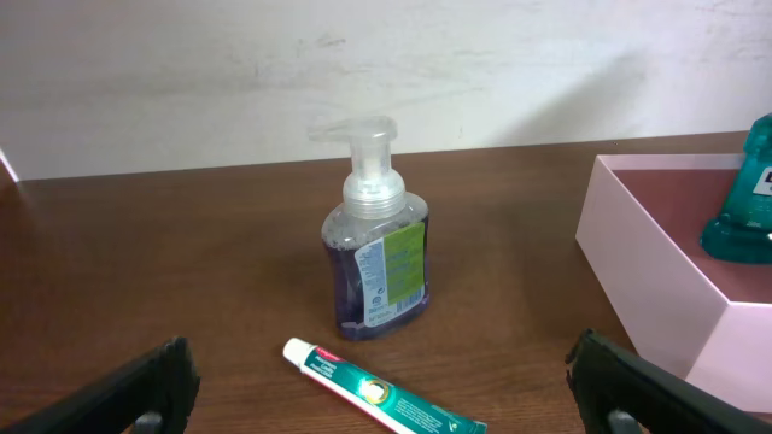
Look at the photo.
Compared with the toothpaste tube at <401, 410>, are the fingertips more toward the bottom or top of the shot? The fingertips are closer to the top edge than the toothpaste tube at <401, 410>.
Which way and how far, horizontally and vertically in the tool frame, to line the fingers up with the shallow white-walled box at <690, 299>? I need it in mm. Go 171 mm right and 65 mm down.
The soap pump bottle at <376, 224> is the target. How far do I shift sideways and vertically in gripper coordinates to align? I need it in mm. It's 6 mm left and 45 mm down in the gripper's frame.
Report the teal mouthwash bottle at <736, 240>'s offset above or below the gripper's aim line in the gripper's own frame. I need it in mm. Move the gripper 88 mm down.
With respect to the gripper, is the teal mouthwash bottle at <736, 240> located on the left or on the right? It's right for the teal mouthwash bottle at <736, 240>.
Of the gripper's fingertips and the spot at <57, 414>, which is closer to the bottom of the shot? The spot at <57, 414> is nearer the bottom of the shot than the gripper's fingertips.
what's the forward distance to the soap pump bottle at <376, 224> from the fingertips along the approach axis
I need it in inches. 6.2 in forward.
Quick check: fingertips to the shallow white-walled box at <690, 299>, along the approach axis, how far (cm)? The shallow white-walled box at <690, 299>: 10.5 cm.
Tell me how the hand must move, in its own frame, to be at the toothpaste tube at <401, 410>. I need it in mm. Using the gripper's own axes, the move from the fingertips to the toothpaste tube at <401, 410> is 9 mm right, 140 mm down and 93 mm forward.
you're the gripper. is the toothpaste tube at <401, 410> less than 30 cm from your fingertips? Yes.
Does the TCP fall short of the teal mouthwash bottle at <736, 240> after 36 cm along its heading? No.
